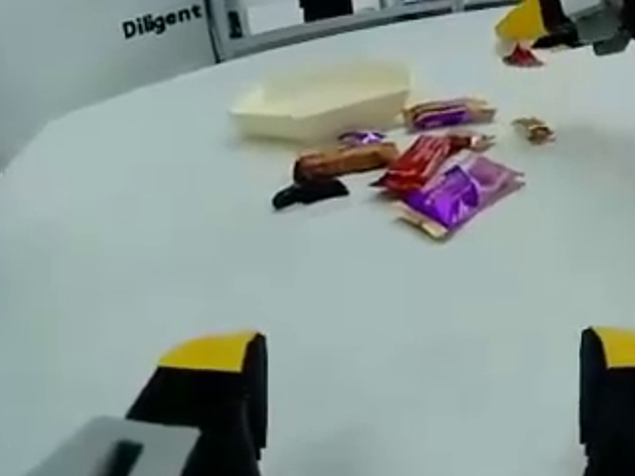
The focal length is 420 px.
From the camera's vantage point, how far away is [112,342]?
21.5cm

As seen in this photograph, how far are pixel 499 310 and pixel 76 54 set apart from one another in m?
2.753

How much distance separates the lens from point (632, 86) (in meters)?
0.368

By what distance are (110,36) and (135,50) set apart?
20.1cm

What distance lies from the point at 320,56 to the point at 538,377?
813mm

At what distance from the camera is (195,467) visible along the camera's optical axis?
68 millimetres

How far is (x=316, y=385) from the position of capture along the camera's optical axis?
17.2 centimetres

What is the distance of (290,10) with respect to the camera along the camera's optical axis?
6.830 feet

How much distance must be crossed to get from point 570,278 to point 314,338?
127 mm

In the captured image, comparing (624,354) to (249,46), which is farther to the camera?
(249,46)

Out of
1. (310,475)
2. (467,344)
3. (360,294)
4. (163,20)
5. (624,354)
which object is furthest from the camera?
(163,20)

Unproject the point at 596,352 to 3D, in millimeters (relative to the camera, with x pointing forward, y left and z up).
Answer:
(87, -67, -33)

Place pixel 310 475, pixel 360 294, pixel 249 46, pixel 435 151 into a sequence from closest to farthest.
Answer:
pixel 310 475 < pixel 360 294 < pixel 435 151 < pixel 249 46

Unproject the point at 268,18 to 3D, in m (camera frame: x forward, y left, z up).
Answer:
(2.025, 0.309, 1.143)

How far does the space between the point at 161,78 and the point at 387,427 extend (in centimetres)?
270.5

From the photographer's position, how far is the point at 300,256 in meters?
0.250

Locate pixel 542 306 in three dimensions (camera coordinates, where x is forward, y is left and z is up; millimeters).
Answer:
(172, -100, -36)

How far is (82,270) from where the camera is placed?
283 millimetres

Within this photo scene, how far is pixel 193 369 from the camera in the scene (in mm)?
100

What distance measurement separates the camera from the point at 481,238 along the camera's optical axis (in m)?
0.224

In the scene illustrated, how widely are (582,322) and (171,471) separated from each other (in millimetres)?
168

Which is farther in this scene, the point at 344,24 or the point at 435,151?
the point at 344,24

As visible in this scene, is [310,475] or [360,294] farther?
[360,294]
